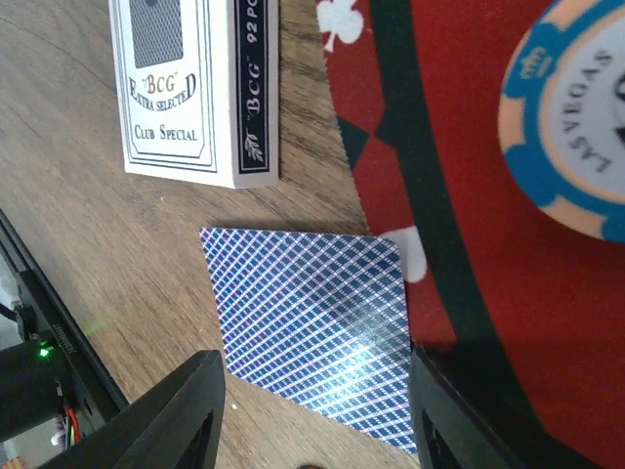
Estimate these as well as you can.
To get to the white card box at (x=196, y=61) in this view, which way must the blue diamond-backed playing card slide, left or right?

Left.

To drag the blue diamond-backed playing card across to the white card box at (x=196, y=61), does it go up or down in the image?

Up.

